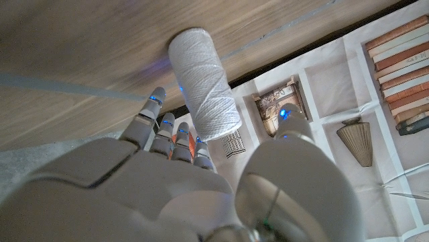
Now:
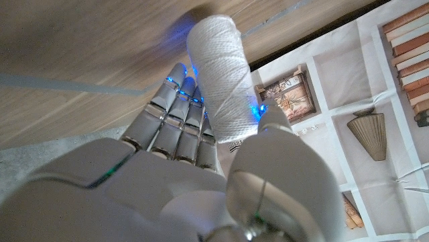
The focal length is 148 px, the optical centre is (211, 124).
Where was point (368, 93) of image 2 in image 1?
[354, 104]
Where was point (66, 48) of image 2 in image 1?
[87, 56]
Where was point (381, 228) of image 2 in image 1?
[370, 232]
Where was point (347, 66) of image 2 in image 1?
[335, 78]
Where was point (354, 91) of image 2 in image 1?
[342, 101]
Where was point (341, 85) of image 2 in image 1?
[330, 96]
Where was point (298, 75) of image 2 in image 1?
[291, 85]
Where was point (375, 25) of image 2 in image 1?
[358, 42]
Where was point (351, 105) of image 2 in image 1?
[339, 114]
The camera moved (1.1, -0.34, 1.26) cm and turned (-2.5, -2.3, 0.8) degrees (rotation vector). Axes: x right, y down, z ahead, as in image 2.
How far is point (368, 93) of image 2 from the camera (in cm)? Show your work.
Same point in image 1: (354, 104)
Lens distortion: small
With the camera's turn undone = (354, 104) rotated by (2.5, 2.3, -0.8) degrees = (367, 94)
Shift in x = 367 - 368 = -1 px, too small to triangulate
Estimated depth ≈ 37.2 cm
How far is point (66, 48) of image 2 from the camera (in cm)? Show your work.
Same point in image 1: (87, 56)
Lens distortion: small, but non-square pixels can throw off triangulation
Estimated depth ≈ 11.3 cm
